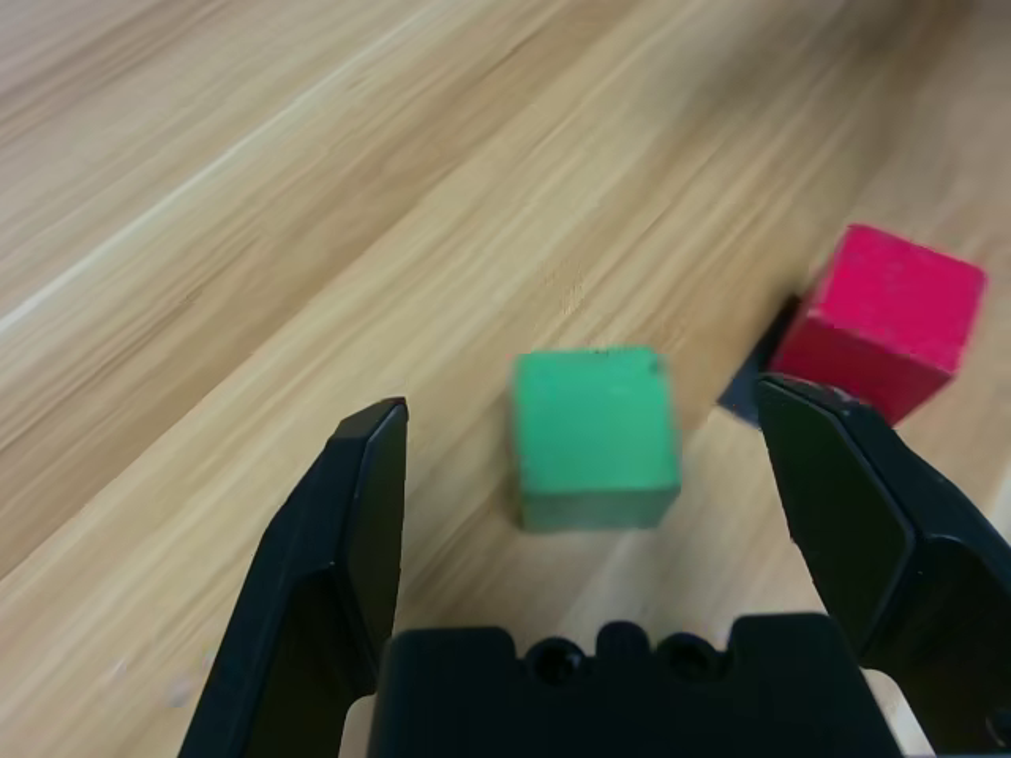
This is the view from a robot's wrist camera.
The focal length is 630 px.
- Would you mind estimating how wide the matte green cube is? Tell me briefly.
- 1.7 inches
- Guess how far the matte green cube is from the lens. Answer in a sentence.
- It's roughly 6.5 inches from the lens.
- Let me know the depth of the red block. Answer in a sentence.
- That's 6.9 inches.
